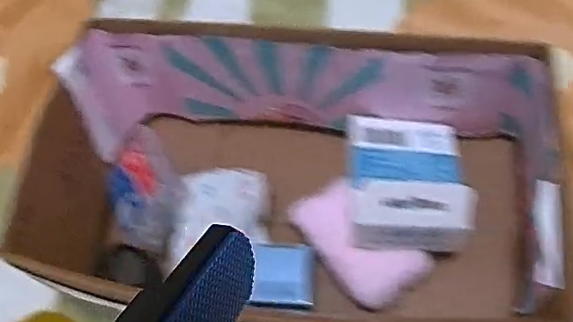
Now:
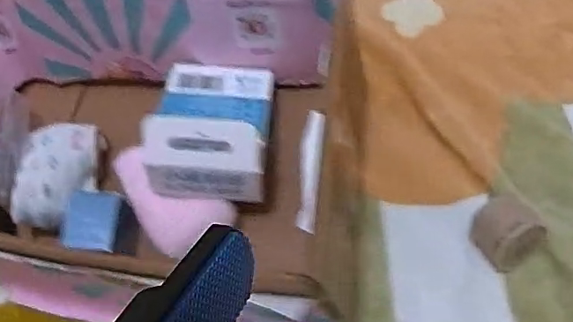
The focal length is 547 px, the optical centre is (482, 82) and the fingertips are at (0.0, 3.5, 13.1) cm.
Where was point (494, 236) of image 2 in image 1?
out of view
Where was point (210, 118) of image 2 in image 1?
[420, 180]
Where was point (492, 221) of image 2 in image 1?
out of view
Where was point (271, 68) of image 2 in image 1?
[448, 122]
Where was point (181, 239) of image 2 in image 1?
[381, 289]
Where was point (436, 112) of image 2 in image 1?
out of view
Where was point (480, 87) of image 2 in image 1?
out of view
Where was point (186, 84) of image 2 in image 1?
[374, 139]
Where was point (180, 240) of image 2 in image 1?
[380, 289]
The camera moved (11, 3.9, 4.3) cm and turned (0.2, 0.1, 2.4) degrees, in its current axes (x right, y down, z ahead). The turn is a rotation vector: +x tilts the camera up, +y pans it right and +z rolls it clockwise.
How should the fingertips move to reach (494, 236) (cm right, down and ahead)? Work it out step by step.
Match in image 1: out of view, so can't triangulate
Estimated depth ≈ 28.1 cm
Right of the camera ≈ 0.6 cm
Down from the camera ≈ 8.1 cm
From the fingertips = (right, down, depth) - fingertips = (0.6, 8.1, 28.1) - (0.0, 3.5, 13.1) = (0.6, 4.6, 15.0) cm
Would closing now pinch that exact spot? no
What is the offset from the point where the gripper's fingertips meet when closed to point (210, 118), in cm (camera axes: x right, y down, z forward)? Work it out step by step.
Match in image 1: (420, 180)
Lens distortion: too large to triangulate
Estimated depth ≈ 27.0 cm
Right of the camera ≈ -14.8 cm
Down from the camera ≈ 2.0 cm
From the fingertips = (right, down, depth) - fingertips = (-14.8, 2.0, 27.0) - (0.0, 3.5, 13.1) = (-14.8, -1.5, 13.9) cm
Would closing now pinch that exact spot? no
